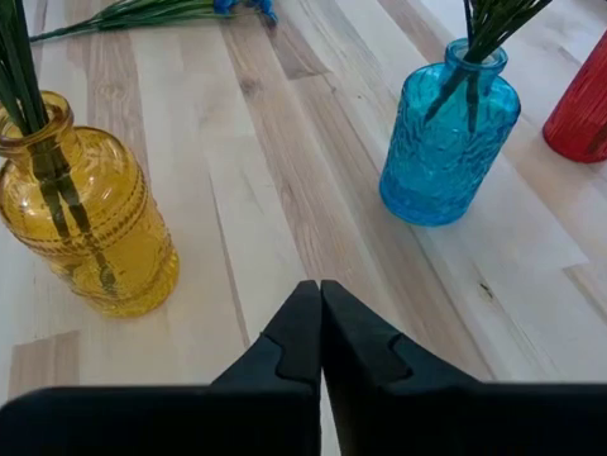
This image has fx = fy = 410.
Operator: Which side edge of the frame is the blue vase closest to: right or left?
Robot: Right
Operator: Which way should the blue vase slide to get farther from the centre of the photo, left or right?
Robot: Right
